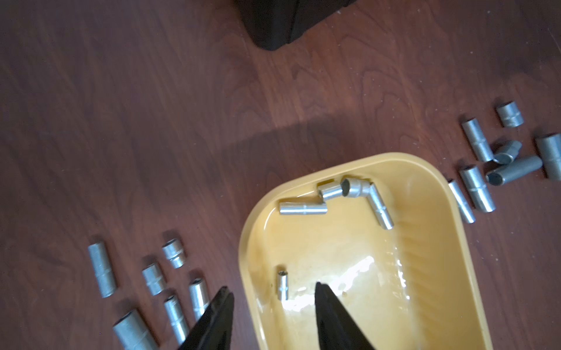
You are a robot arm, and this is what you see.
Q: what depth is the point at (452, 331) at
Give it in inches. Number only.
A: 6.9
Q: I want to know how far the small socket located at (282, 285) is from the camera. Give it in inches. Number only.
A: 7.5
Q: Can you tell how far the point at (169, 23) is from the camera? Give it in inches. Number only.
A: 7.8
